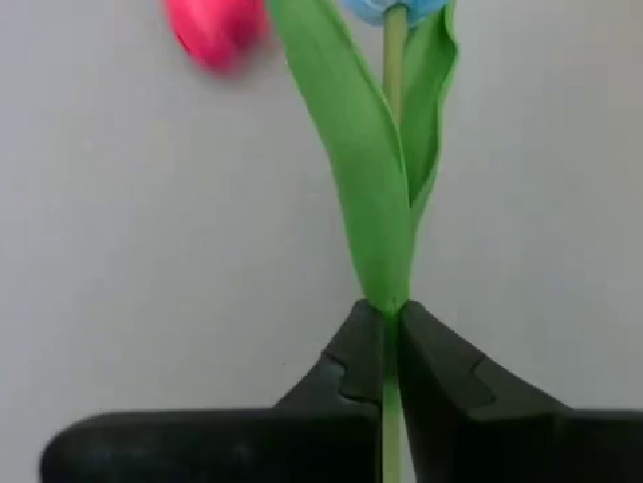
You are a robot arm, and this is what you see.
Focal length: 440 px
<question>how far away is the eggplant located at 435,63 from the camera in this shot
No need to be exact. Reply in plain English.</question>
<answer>I can't spot any eggplant.</answer>
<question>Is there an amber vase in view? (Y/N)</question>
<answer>N.</answer>
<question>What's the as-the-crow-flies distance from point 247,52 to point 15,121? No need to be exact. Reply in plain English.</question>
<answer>The estimated distance from point 15,121 to point 247,52 is 3 inches.</answer>
